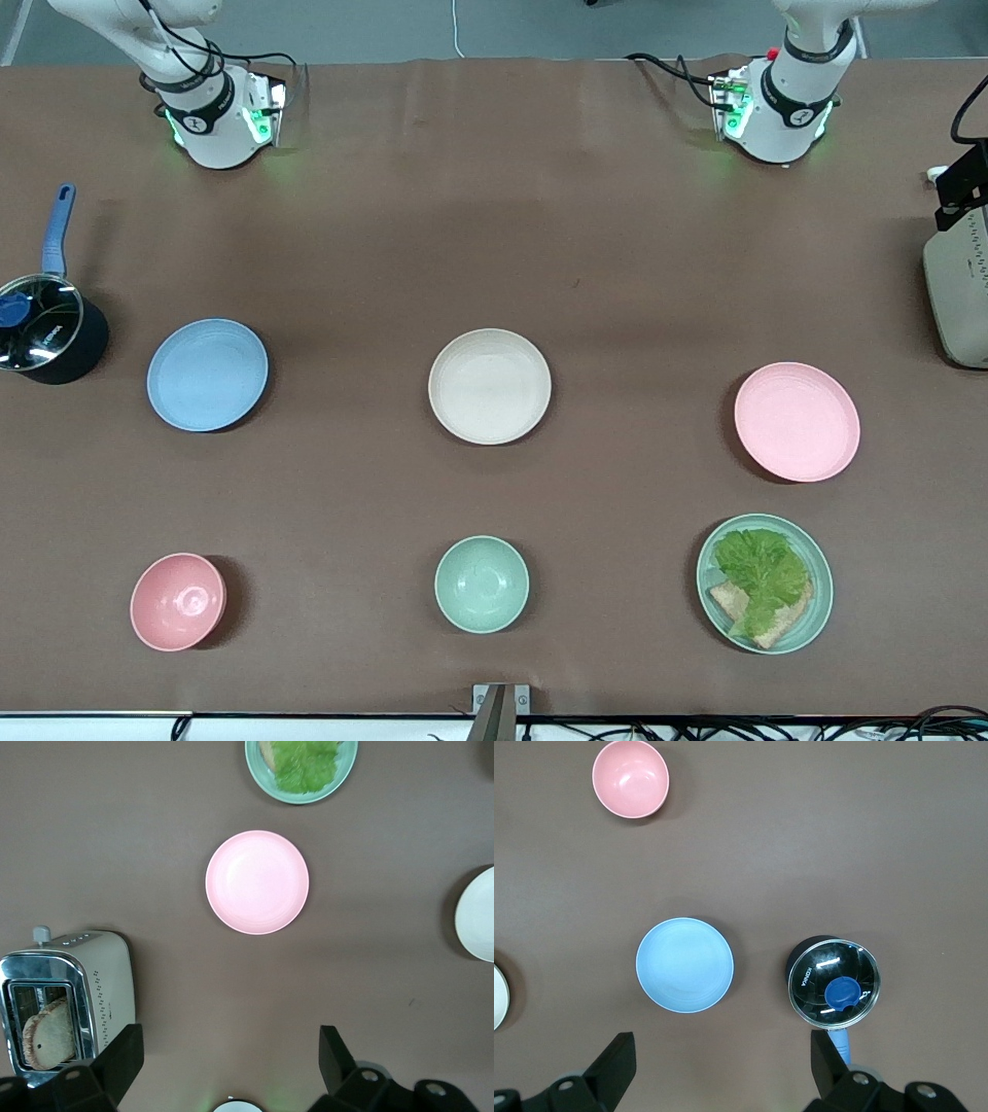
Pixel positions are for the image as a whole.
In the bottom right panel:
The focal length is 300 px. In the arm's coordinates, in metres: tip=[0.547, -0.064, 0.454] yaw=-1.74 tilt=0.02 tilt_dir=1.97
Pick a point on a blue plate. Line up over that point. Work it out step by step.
Blue plate: at (685, 965)
Spot straight below the gripper: (739, 929)
Error right in the picture ≈ -0.104 m
Error up in the picture ≈ -0.066 m
Picture right, in the arm's axes = (cos(yaw), sin(yaw)) = (cos(-1.74), sin(-1.74)) = (-0.168, -0.986)
Picture up, in the arm's axes = (-sin(yaw), cos(yaw)) = (0.986, -0.168)
Move = error right * picture right + error up * picture up = -0.104 * (-0.168, -0.986) + (-0.066) * (0.986, -0.168) = (-0.048, 0.114) m
Target = tip + move = (0.547, -0.064) + (-0.048, 0.114) = (0.499, 0.050) m
Length of the move = sqrt((-0.048)^2 + 0.114^2) = 0.124 m
Already lined up (within 0.02 m)? 0.124 >= 0.02, so no
